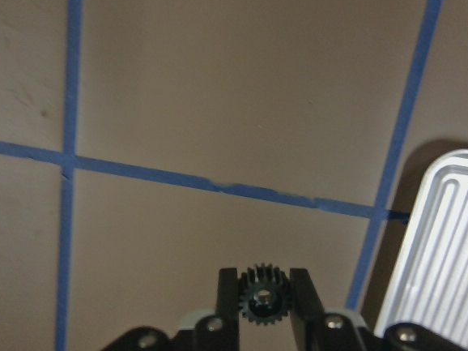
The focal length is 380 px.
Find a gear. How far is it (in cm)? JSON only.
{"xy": [265, 298], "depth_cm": 13.7}
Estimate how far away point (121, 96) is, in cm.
26.8
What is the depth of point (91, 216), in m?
0.29
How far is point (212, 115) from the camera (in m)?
0.27
